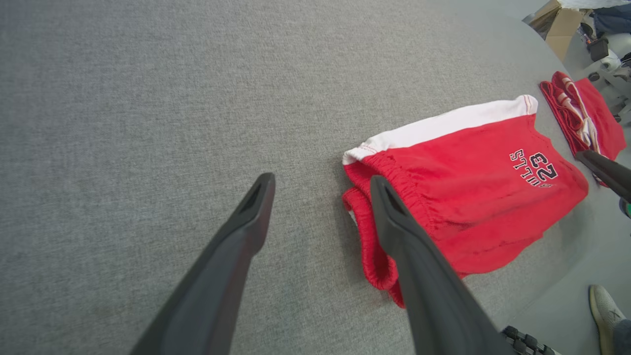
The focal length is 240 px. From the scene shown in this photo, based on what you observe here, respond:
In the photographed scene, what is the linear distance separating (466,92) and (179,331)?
0.336 metres

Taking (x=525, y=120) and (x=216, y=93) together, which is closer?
(x=216, y=93)

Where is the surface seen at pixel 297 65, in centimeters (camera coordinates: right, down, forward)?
(-1.3, -9.0, 20.6)

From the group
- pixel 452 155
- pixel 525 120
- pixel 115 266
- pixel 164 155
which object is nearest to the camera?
pixel 115 266

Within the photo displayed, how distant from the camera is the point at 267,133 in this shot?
0.176 meters

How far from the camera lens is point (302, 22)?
0.228 meters

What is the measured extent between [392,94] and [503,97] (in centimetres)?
19.1

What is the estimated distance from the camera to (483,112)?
26.8 cm

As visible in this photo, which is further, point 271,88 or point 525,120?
point 525,120

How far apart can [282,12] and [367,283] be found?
0.804 ft

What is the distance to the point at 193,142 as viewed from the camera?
156mm

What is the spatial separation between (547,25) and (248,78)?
1.588 metres

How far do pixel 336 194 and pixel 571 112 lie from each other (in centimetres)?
42.1

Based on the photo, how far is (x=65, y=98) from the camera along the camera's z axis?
0.139 metres

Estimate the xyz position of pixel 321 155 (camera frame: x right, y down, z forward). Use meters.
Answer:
(0.007, -0.012, 0.186)

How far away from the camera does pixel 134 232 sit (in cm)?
13.1

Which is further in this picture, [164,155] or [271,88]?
[271,88]

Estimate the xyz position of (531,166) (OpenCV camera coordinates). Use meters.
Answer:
(0.231, -0.005, 0.245)

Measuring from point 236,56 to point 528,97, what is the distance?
14.02 inches

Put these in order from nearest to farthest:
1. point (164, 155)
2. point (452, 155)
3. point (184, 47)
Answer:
1. point (164, 155)
2. point (184, 47)
3. point (452, 155)

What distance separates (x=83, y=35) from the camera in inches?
6.08

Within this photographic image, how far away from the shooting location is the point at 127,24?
0.168 meters

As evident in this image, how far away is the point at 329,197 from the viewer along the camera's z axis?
17.8cm
